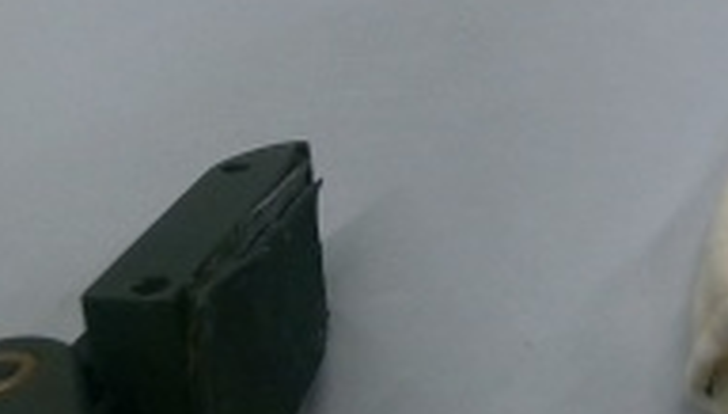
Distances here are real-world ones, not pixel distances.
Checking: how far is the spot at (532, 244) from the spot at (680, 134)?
About 2.8 cm apart.
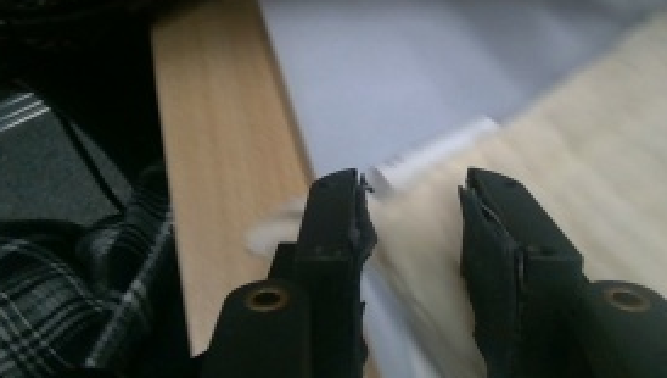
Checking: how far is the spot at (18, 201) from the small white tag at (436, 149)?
About 131.9 cm apart.
